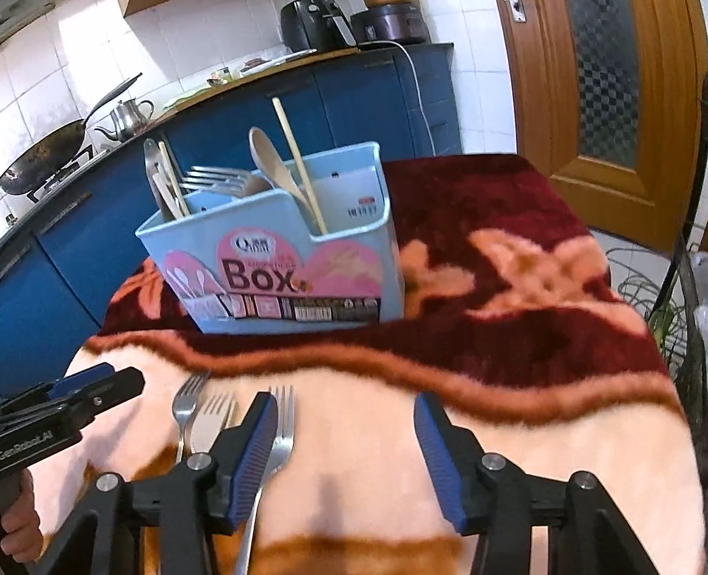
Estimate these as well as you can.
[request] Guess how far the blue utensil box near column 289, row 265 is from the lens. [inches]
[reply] 8.2 inches
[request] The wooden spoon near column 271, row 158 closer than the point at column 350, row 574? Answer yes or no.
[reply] No
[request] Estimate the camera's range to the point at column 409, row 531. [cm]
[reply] 12.2 centimetres
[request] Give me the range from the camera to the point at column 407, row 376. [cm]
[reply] 19.1 centimetres
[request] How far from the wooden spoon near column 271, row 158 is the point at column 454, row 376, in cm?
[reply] 18.6 centimetres
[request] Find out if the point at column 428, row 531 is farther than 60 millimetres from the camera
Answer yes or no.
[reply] Yes
